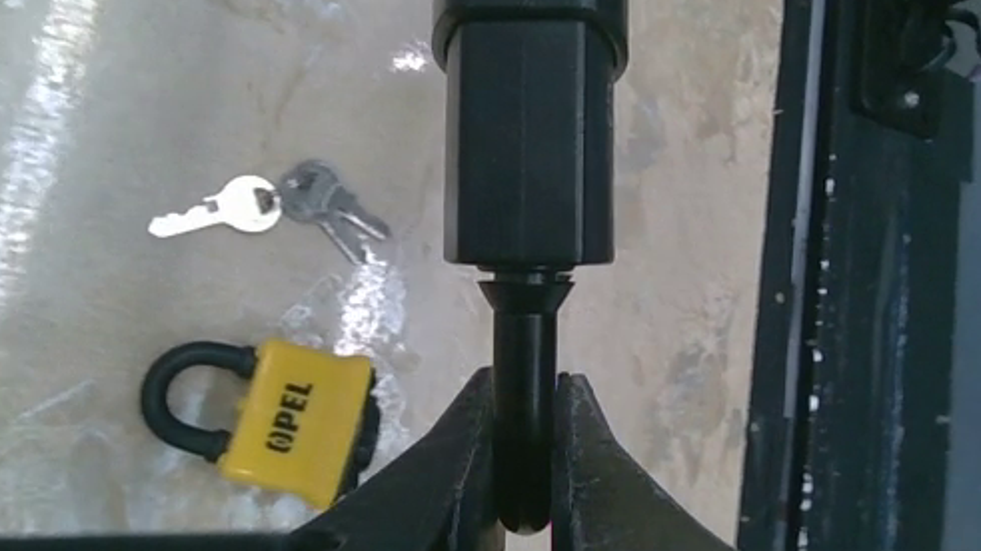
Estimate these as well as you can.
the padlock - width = 42 millimeters.
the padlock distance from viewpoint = 235 millimeters.
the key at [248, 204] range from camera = 257 millimeters.
